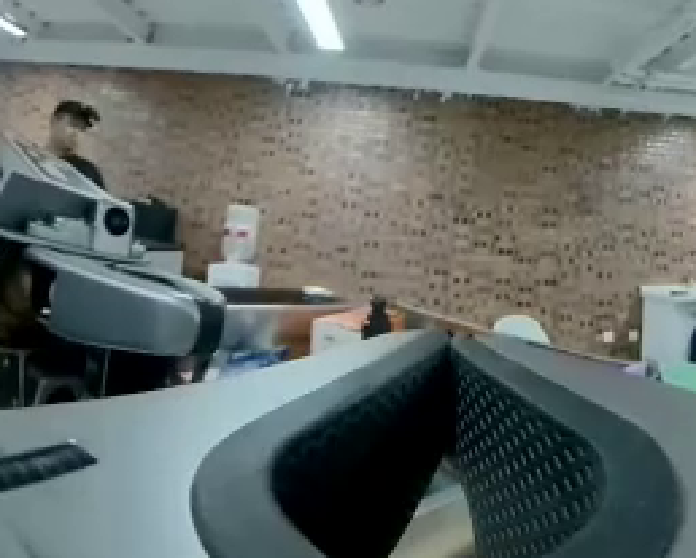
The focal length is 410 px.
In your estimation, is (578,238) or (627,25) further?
(578,238)

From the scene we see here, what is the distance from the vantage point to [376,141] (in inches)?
177.12

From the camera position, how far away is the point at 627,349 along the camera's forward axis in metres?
4.283

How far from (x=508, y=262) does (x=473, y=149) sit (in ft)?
4.492

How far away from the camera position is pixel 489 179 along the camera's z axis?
170.71 inches

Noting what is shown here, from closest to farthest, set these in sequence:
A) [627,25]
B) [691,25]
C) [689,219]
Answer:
[691,25]
[627,25]
[689,219]

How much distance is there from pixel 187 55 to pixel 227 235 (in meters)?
2.519

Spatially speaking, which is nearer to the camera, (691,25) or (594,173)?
(691,25)

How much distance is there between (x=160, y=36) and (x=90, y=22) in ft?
4.292

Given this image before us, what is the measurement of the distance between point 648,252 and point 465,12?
11.872 ft

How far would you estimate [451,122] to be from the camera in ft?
14.244

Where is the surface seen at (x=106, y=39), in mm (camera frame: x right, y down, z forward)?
(-3731, -3152, 4979)

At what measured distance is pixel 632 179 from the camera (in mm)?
4054

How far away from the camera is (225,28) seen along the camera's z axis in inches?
182.81

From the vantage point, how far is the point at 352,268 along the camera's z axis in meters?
4.647

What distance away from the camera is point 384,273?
4595mm

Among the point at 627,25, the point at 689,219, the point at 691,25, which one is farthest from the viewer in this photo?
the point at 689,219

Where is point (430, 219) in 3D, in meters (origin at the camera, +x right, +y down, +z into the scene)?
(0.906, -0.637, 4.477)

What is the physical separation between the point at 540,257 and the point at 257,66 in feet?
13.588

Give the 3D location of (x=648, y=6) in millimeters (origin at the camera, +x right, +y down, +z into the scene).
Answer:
(2733, -2316, 2434)

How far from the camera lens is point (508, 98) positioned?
4.203m

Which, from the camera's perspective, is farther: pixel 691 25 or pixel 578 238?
pixel 578 238

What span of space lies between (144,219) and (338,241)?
2296 millimetres
